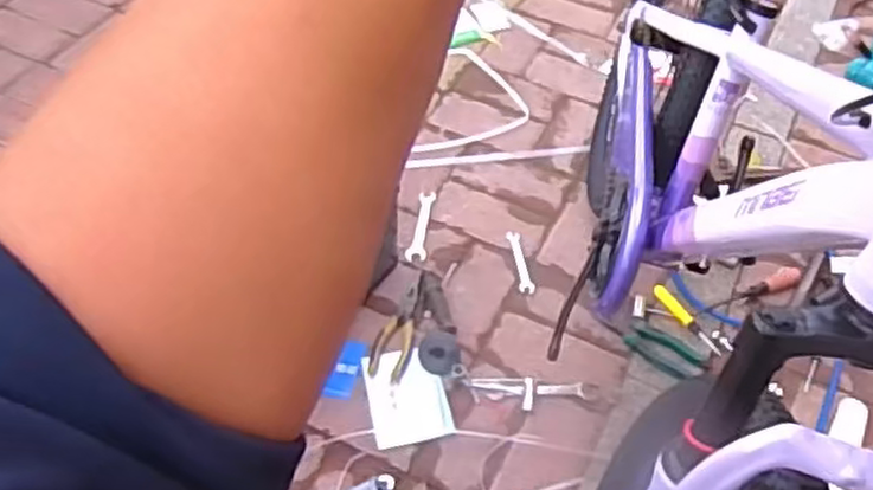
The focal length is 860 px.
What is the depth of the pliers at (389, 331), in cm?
122.8
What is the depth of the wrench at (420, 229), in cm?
137.0
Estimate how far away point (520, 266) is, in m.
1.317
